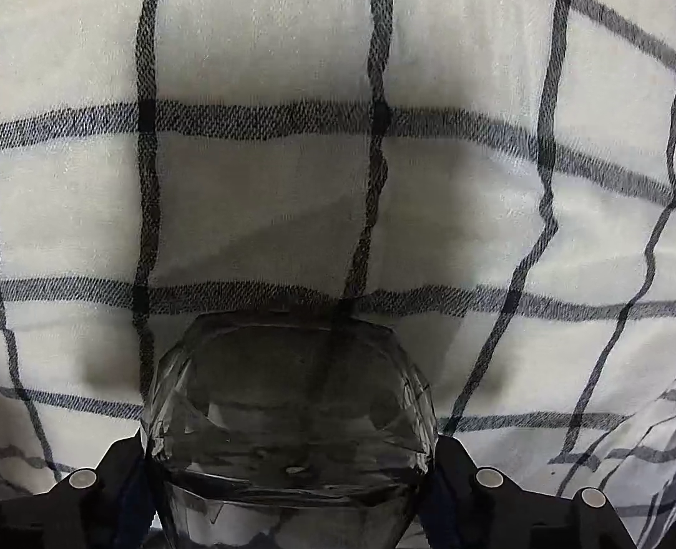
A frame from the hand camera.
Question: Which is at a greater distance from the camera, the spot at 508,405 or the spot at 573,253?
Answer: spot at 508,405

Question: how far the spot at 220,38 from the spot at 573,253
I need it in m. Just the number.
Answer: 0.094

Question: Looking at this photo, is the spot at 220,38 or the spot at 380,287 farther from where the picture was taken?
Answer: spot at 380,287

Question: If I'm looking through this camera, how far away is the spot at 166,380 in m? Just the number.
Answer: 0.079

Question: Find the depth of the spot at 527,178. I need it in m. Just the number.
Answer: 0.077

